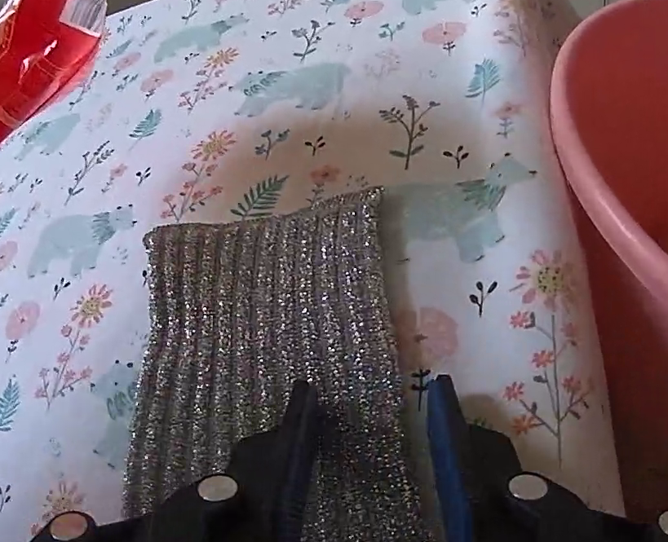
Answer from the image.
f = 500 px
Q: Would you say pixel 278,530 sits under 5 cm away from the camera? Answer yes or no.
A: no
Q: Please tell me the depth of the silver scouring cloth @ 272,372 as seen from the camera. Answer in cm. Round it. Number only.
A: 14
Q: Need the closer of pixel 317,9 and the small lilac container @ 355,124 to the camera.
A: small lilac container not visible
